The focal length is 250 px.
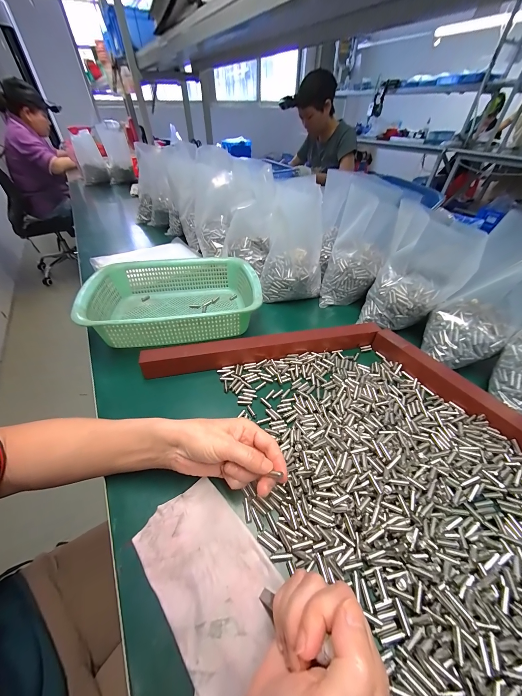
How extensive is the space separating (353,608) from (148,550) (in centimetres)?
18.6

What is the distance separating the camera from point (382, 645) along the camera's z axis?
0.630ft

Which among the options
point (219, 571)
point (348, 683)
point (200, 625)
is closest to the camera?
point (348, 683)

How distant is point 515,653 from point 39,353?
2.39 metres

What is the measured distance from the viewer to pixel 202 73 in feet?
3.70

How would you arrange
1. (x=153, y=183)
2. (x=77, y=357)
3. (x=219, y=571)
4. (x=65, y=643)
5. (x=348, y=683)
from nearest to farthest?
(x=348, y=683), (x=219, y=571), (x=65, y=643), (x=153, y=183), (x=77, y=357)

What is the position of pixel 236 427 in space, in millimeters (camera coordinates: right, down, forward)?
(-26, 84, 260)

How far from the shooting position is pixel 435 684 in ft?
0.57

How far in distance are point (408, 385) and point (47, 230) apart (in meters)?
2.55

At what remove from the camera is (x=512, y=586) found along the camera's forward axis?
20.4 centimetres

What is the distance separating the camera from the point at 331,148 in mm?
1351

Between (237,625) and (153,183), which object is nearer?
(237,625)

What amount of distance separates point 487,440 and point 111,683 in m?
0.56

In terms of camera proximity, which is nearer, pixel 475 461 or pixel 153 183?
pixel 475 461

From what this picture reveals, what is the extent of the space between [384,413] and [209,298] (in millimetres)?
407

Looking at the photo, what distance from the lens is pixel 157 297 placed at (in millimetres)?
544

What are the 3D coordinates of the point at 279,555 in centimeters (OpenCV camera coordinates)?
(1.7, 19.4, 23.0)

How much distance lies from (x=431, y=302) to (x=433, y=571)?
0.36 metres

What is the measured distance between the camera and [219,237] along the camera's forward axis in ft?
2.12

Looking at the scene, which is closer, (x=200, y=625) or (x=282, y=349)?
(x=200, y=625)

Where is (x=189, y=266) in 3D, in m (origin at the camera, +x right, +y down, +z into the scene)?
(-0.154, -0.177, 0.535)

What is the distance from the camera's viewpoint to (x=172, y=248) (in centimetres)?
71.2

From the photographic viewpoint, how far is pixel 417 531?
23.5 cm
